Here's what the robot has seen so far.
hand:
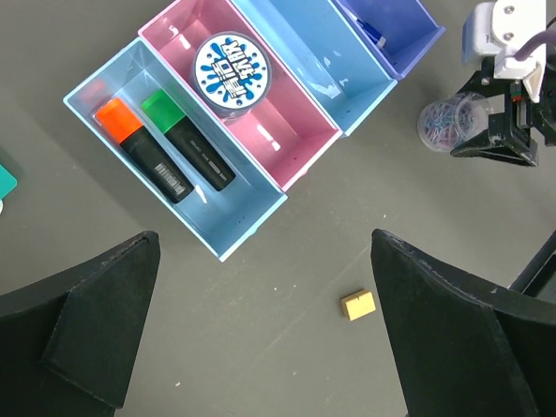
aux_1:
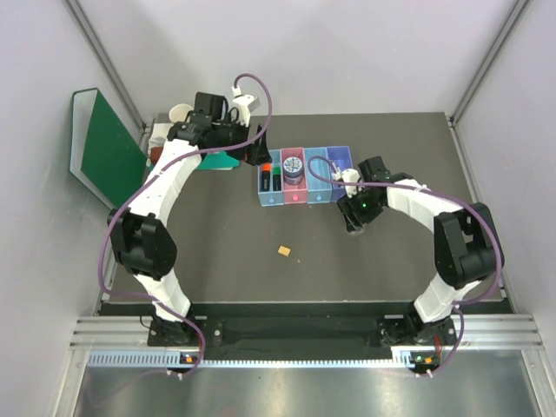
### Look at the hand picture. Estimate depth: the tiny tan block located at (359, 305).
391 millimeters

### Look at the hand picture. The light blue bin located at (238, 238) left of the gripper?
yes

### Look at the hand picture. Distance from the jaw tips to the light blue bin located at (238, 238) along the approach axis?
78 millimeters

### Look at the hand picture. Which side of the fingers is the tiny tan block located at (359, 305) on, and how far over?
104 millimeters right

